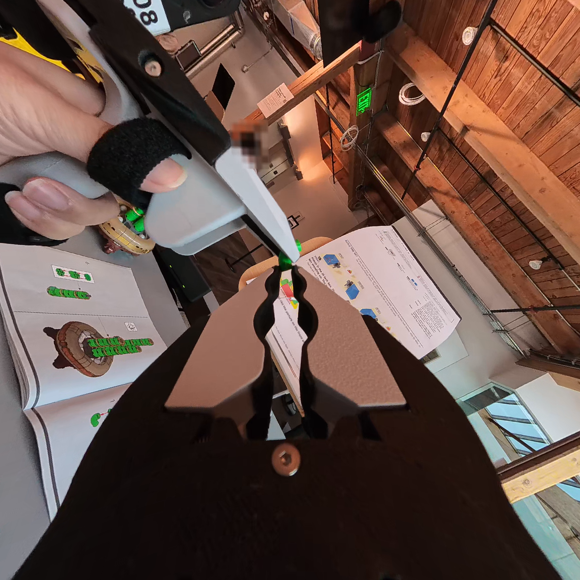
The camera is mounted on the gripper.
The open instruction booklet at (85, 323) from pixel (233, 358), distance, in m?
It's about 0.314m.

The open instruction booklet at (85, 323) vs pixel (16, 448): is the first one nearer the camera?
no

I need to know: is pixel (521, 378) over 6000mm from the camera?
no

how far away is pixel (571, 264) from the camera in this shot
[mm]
It's roughly 2786mm from the lens.

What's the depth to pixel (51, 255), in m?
The depth is 0.305m.

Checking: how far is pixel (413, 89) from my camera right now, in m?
Approximately 3.295m.

